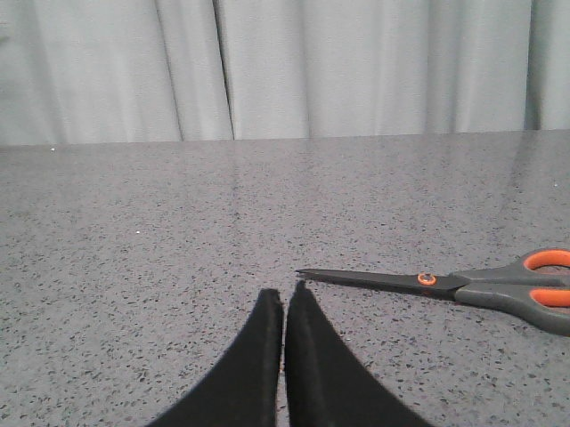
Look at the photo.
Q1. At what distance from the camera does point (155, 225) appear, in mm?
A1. roughly 372 mm

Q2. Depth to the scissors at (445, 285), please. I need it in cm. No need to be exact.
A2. roughly 27 cm

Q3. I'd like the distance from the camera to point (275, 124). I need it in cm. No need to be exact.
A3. roughly 60 cm

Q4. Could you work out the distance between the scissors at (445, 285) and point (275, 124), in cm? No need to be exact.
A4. roughly 38 cm

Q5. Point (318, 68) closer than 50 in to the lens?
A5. yes

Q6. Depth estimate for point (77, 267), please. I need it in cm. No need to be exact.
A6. roughly 31 cm

